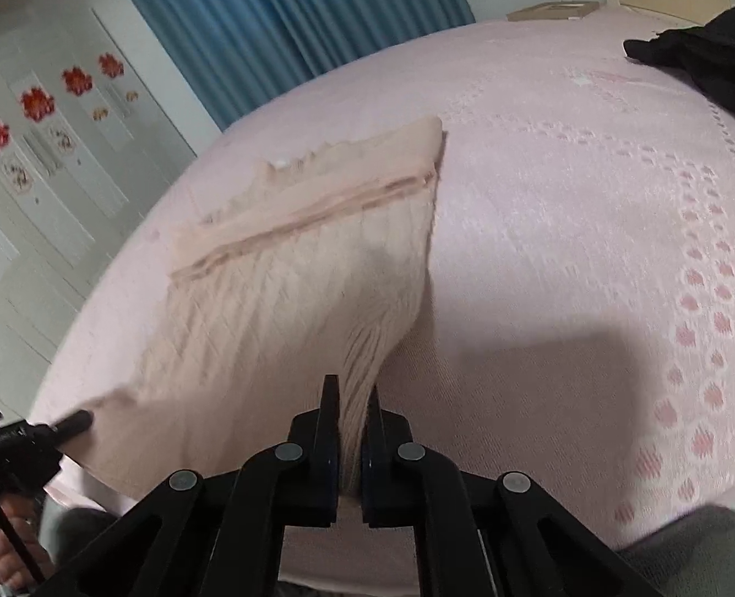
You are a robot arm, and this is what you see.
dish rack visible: No
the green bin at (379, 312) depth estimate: Not in view
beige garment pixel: (287, 299)
